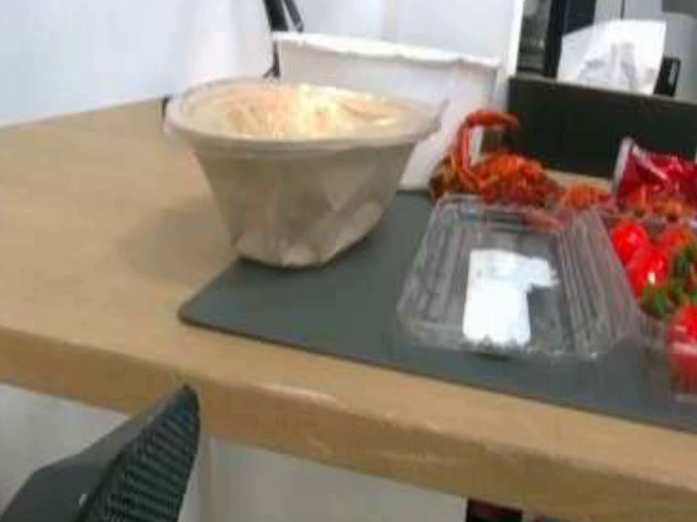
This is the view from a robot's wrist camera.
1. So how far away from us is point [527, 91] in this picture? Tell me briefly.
I'd say 704 mm.
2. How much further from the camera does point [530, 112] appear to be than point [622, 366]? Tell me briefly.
Roughly 443 mm.
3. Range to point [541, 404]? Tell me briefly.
Approximately 254 mm.
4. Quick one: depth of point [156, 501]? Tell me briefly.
The depth is 100 mm.
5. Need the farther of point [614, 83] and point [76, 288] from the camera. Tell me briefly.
Point [614, 83] is further away.
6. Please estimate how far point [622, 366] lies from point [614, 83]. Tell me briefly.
Roughly 531 mm in a straight line.
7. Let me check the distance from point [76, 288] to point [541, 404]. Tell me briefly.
About 229 mm apart.
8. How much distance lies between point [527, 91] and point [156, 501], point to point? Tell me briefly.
roughly 672 mm
